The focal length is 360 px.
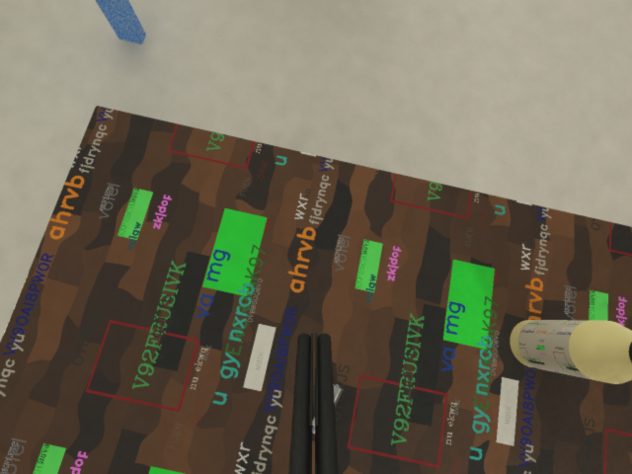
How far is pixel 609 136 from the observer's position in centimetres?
143.1

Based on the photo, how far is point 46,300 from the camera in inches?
15.08

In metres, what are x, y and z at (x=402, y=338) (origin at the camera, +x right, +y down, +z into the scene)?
(0.096, 0.112, 0.398)

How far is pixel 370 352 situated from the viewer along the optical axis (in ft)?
1.288

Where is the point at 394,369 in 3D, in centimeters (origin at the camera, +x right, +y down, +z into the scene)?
(8.5, 14.4, 39.0)

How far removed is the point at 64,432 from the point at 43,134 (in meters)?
1.302

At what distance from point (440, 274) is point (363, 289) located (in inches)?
3.66

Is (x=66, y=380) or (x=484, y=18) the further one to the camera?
(x=484, y=18)

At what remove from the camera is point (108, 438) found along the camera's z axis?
358 mm

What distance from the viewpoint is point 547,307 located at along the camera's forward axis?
0.416m

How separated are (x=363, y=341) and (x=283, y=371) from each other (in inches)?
3.64

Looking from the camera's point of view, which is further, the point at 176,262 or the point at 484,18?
the point at 484,18

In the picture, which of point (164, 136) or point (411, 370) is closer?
point (411, 370)

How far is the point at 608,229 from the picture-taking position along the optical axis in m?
0.443

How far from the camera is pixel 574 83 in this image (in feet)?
4.845

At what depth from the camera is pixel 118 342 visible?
37.8 cm

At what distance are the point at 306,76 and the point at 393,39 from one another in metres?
0.401

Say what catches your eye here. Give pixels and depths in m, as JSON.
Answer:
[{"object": "bottle", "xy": [576, 348], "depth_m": 0.310}]
